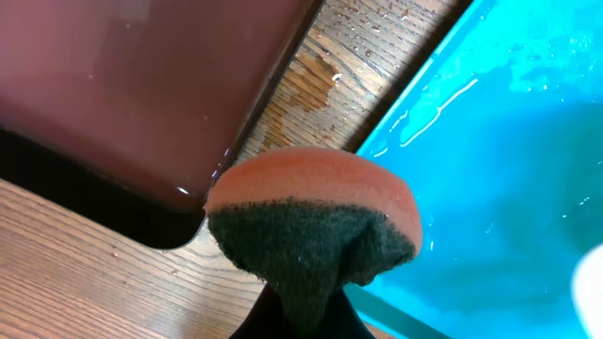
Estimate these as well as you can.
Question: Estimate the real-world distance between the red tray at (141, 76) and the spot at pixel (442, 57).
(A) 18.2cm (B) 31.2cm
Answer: A

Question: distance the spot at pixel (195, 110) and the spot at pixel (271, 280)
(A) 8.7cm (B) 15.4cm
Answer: B

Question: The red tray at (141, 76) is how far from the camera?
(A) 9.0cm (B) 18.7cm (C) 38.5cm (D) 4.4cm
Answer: B

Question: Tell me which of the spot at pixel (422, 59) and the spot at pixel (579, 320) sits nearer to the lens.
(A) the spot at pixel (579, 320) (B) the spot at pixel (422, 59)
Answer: B

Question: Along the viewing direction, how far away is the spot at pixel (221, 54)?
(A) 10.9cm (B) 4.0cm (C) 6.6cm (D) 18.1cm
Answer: D

